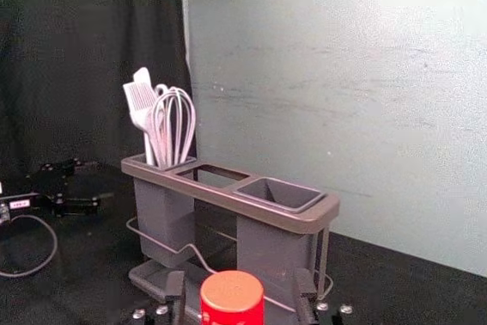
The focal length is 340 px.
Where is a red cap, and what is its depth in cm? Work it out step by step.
Position in the image: (231, 307)
Edges: (201, 310), (264, 310)
Size in pixels = 264 − 201 = 63 px
True size ≈ 2.8 cm
Distance from the camera = focal length × true size ÷ size in pixels = 340 × 2.8 ÷ 63 = 15.1 cm
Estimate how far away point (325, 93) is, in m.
0.79
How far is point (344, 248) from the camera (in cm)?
49.2
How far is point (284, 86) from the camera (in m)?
0.84
